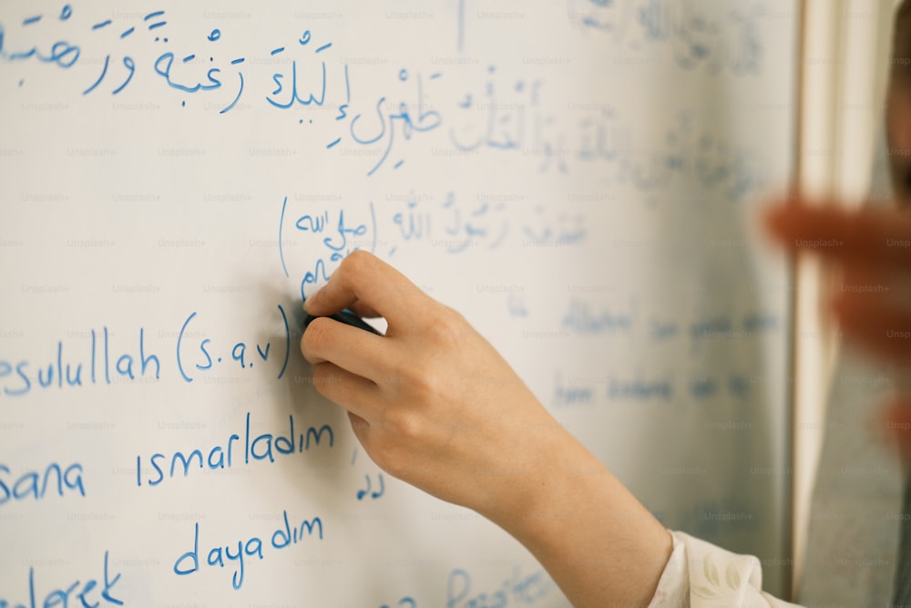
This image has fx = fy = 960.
camera depth of the black marker pen (cm): 43.3
point column 88, row 445 range from camera (cm): 40.6
foreground pick, point column 173, row 445 vs point column 649, row 63: point column 173, row 445
point column 881, row 2 depth estimate (cm): 55.2
the black marker pen at pixel column 345, row 320–point column 649, row 63 distance (cm): 23.2
